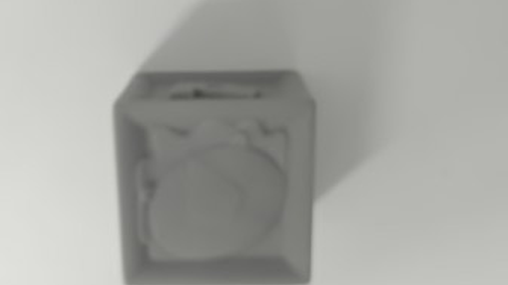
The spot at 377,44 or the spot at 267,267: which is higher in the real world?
spot at 267,267

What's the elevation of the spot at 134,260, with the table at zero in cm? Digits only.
5.2

